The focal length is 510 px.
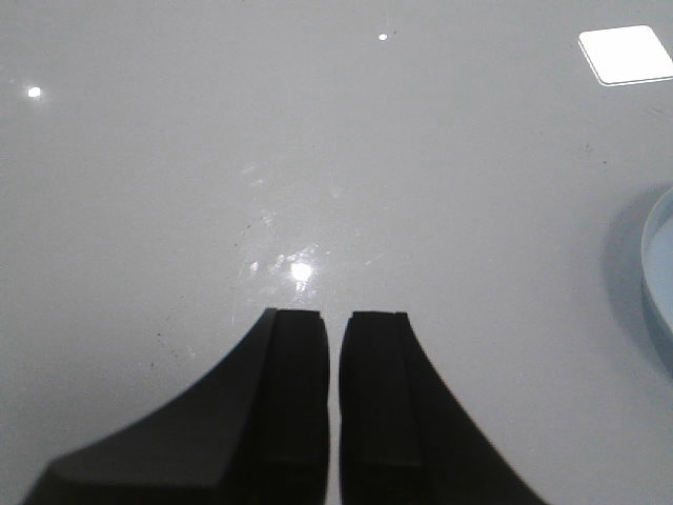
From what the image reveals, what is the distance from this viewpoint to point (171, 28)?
0.522 metres

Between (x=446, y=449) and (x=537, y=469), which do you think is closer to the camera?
(x=446, y=449)

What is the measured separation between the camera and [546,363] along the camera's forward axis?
1.041 ft

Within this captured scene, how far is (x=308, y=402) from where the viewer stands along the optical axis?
8.6cm

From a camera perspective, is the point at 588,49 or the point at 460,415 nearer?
the point at 460,415

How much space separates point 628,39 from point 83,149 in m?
0.490

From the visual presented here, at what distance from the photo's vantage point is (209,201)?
40.1 cm

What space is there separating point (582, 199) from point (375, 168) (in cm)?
15.3

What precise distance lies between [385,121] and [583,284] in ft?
0.654

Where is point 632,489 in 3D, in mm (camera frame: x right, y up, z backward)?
(158, -139, -277)

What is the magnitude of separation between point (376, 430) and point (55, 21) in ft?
1.982

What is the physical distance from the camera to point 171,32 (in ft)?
1.704

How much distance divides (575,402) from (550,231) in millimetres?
118

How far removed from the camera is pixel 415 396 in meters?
0.086

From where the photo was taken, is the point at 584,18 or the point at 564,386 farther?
the point at 584,18

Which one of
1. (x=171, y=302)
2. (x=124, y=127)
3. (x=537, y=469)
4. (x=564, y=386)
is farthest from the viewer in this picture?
(x=124, y=127)

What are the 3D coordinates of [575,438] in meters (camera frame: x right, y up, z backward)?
(0.134, -0.118, -0.293)

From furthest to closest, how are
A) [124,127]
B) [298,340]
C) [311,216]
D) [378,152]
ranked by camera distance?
1. [124,127]
2. [378,152]
3. [311,216]
4. [298,340]

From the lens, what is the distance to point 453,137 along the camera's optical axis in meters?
0.421

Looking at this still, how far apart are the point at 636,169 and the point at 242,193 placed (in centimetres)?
30.1

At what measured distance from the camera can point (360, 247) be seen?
1.213ft

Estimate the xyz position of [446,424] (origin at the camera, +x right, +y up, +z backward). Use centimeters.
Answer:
(1.7, -3.0, -7.9)

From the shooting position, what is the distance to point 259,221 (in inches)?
15.26
